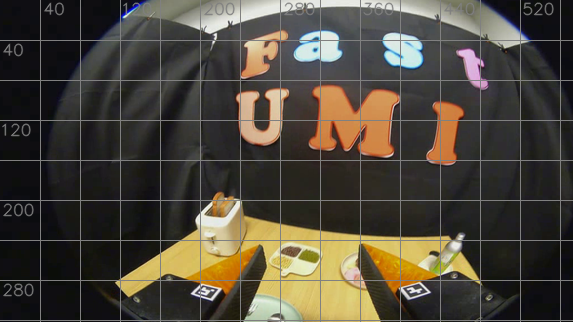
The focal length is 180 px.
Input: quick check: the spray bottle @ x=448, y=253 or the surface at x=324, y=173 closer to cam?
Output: The spray bottle @ x=448, y=253
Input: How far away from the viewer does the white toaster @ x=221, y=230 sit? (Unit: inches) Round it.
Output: Approx. 20 inches
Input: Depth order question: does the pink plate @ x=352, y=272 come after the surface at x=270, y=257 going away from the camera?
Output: No
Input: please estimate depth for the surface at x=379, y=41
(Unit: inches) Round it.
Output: Approx. 23 inches
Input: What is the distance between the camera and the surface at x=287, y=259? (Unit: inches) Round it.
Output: Approx. 21 inches
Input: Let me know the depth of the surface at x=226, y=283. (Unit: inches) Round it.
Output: Approx. 3 inches
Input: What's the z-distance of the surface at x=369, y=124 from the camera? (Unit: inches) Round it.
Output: Approx. 27 inches
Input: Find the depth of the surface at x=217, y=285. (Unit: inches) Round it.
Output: Approx. 3 inches
